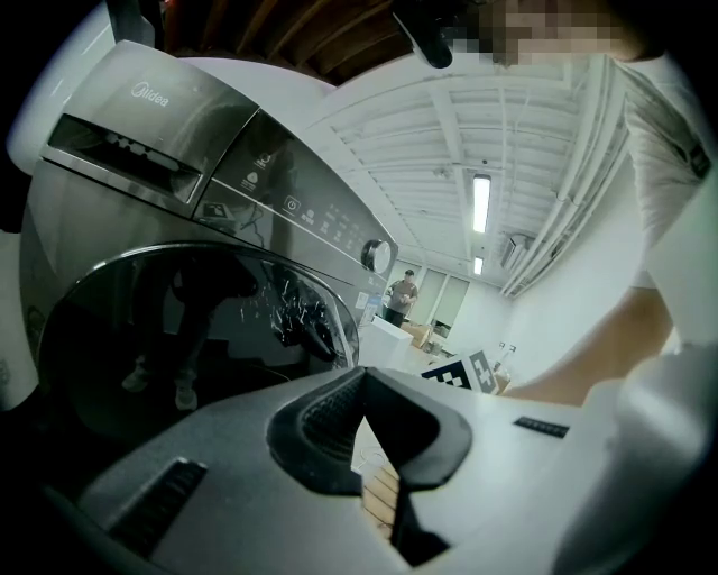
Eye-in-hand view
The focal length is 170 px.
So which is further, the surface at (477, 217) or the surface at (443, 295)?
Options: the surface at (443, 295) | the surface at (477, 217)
the surface at (443, 295)
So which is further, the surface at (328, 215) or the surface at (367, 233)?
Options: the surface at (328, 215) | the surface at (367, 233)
the surface at (367, 233)
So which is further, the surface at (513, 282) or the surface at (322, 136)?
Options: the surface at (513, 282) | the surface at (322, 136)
the surface at (513, 282)
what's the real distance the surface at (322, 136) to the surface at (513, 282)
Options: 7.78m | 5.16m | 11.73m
5.16m
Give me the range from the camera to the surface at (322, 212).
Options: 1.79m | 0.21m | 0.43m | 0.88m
0.21m
